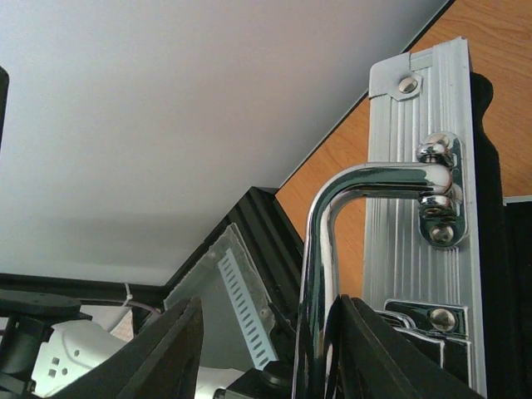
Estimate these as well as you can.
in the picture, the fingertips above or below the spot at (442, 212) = below
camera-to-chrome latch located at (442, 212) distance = 3.6 inches
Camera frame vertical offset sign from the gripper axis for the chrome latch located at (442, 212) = up
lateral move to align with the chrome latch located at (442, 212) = 1.9 inches right
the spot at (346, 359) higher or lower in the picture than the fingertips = lower
